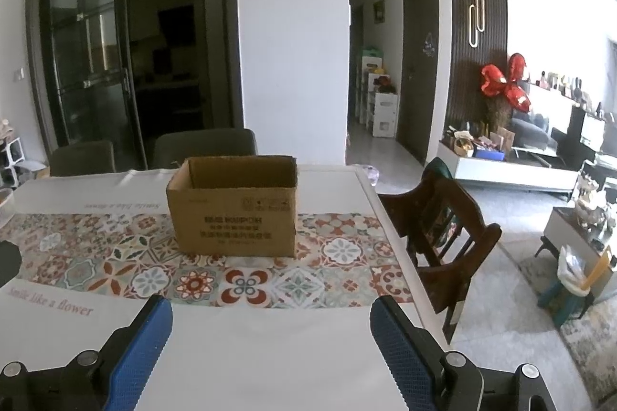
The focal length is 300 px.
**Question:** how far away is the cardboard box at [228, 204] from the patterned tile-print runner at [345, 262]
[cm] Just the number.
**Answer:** 23.8

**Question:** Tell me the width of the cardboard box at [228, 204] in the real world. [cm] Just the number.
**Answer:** 22.1

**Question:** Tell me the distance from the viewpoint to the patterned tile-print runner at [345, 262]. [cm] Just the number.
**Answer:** 53.3

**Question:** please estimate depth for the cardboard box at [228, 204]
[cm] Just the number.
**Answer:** 49.1

